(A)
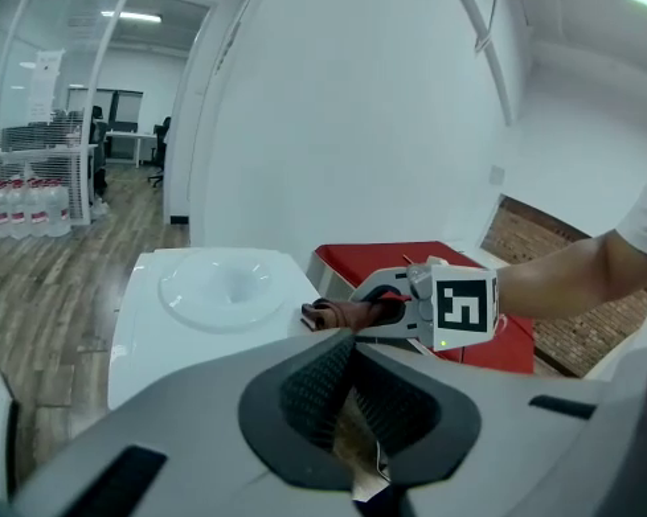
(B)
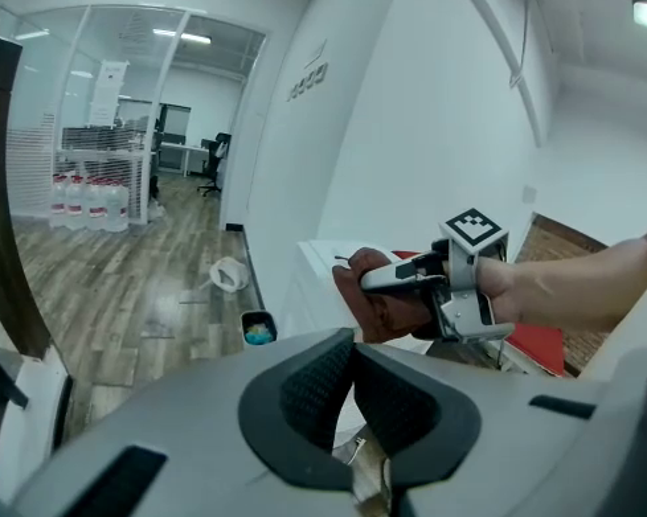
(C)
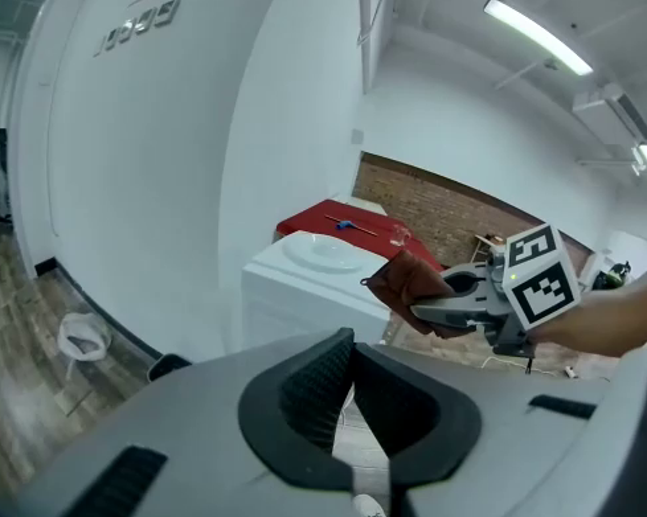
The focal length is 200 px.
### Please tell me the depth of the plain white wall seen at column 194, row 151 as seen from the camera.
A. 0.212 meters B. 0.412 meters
B. 0.412 meters

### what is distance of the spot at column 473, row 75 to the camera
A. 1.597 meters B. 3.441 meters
A. 1.597 meters

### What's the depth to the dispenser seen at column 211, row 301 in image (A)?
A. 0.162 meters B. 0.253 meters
B. 0.253 meters

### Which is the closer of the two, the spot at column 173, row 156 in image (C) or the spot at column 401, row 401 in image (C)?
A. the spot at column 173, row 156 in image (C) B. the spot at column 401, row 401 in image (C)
B. the spot at column 401, row 401 in image (C)

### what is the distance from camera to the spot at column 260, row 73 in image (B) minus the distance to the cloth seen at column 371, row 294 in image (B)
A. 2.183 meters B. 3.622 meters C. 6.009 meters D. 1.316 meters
D. 1.316 meters

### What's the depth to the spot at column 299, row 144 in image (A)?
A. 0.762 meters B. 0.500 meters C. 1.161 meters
B. 0.500 meters

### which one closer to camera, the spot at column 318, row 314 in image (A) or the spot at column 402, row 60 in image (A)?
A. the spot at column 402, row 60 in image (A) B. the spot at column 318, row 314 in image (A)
B. the spot at column 318, row 314 in image (A)

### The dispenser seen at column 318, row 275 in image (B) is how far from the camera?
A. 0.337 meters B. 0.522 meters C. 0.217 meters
A. 0.337 meters

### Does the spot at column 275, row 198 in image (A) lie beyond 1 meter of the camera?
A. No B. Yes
A. No

